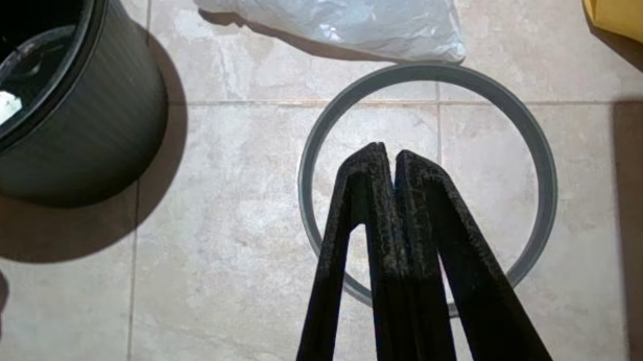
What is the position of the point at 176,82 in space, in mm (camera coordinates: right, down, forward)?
(-151, -100, 700)

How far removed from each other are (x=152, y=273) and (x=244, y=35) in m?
0.261

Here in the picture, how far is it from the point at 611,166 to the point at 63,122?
0.509 meters

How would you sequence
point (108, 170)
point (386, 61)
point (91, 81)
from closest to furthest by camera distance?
point (91, 81) → point (108, 170) → point (386, 61)

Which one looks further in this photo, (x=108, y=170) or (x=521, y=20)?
(x=521, y=20)

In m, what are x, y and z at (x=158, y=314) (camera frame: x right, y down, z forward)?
(-0.161, 0.132, 0.656)

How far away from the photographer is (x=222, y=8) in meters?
0.678

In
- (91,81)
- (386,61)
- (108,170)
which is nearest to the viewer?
(91,81)

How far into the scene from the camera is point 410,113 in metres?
0.683

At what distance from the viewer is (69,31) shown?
70.0 centimetres

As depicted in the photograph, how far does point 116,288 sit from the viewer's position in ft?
2.171

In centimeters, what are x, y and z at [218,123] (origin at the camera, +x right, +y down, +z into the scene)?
(-10.6, -5.7, 68.9)

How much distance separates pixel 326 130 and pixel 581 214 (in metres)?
0.268

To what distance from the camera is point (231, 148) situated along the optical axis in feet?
2.241

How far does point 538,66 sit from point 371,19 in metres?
0.183

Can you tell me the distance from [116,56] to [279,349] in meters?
0.310

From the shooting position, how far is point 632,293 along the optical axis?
64.2cm

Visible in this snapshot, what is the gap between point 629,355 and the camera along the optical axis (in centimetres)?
63.2

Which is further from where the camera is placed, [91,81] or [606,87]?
[606,87]

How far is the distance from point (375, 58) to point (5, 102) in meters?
0.376

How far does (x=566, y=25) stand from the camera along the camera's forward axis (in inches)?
27.30

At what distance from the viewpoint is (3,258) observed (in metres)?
0.672

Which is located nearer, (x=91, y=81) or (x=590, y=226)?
(x=91, y=81)
